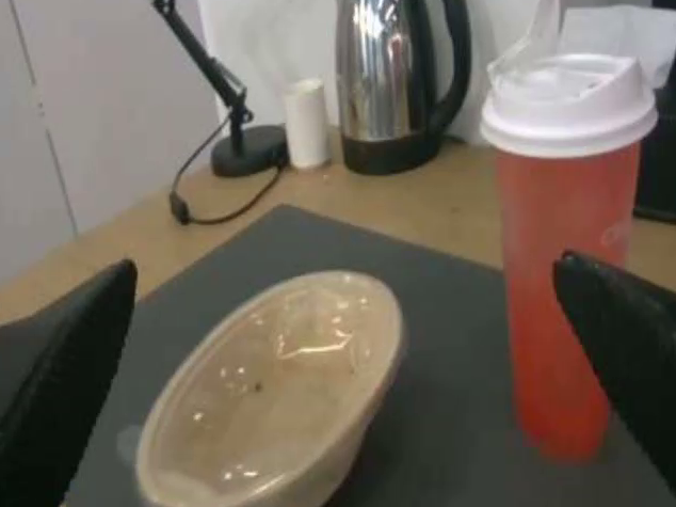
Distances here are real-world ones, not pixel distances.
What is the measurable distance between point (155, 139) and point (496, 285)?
0.997 m

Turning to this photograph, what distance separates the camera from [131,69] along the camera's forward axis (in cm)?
119.7

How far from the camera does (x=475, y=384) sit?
0.427 metres

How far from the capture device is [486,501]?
0.346m

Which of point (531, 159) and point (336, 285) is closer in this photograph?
point (531, 159)

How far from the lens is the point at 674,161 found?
21.14 inches

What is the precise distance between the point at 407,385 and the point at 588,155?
22.0 cm

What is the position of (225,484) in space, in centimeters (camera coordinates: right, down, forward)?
(-7.6, 11.5, 34.7)

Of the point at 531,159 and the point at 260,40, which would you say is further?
the point at 260,40

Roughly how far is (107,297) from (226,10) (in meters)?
1.165

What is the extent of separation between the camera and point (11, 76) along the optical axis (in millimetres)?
1074

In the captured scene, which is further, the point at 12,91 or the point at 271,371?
the point at 12,91

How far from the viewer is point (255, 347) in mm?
417

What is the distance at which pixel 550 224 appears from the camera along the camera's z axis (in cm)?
29.1

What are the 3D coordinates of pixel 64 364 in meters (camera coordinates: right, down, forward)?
(-0.049, 0.015, 0.090)

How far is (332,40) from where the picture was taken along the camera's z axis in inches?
38.37

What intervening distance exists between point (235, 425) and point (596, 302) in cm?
32.0

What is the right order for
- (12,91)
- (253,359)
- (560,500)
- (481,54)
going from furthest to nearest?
(12,91), (481,54), (253,359), (560,500)

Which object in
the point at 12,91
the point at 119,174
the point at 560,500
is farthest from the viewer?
the point at 119,174

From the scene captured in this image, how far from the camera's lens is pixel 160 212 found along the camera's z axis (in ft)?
2.670

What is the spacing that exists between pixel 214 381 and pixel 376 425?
128 mm

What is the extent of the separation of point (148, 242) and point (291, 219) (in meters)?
0.213

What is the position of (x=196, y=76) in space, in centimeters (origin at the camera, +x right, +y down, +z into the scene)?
(-35.9, -33.7, 127.2)
